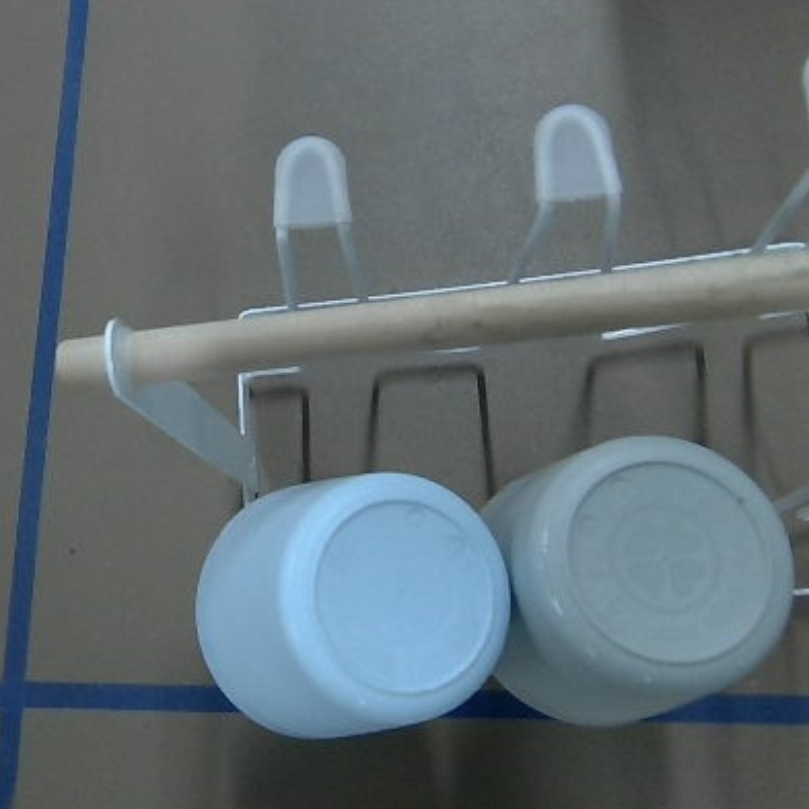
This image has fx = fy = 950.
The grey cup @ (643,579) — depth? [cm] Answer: 20.7 cm
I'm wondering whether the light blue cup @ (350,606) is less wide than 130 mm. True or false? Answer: true
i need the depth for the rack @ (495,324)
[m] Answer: 0.213 m
